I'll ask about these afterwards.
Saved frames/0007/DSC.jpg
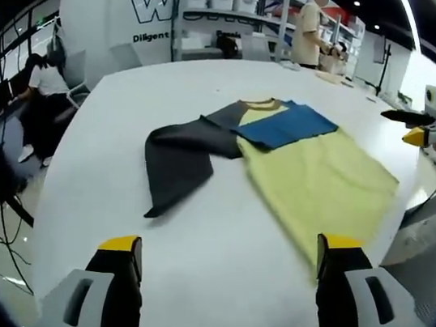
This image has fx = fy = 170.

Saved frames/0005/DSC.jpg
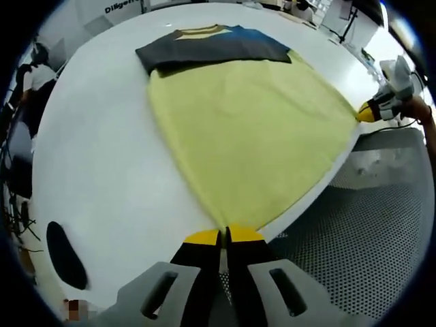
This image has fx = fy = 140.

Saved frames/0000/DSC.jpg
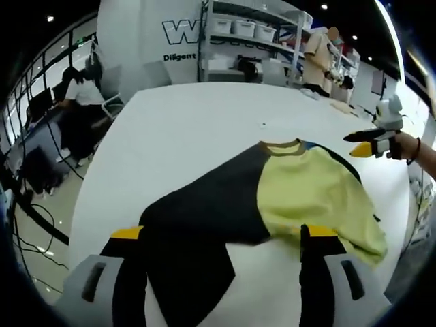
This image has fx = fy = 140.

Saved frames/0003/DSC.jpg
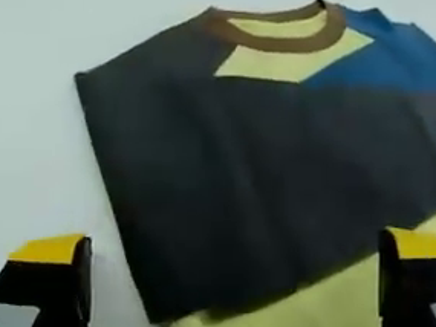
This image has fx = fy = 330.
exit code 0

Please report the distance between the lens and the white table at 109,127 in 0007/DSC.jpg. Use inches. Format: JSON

{"estimate_in": 13.6}

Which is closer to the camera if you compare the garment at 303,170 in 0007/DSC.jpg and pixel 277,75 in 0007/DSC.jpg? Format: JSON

{"estimate": "garment at 303,170 in 0007/DSC.jpg"}

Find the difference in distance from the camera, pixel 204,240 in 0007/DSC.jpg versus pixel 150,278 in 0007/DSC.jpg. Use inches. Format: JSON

{"estimate_in": 1.5}

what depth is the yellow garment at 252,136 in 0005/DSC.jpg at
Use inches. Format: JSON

{"estimate_in": 6.1}

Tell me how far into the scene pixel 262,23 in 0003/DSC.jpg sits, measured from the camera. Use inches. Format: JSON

{"estimate_in": 9.8}

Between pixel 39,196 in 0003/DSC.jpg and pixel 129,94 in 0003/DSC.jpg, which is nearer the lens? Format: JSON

{"estimate": "pixel 39,196 in 0003/DSC.jpg"}

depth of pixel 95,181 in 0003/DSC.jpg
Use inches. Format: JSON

{"estimate_in": 6.1}

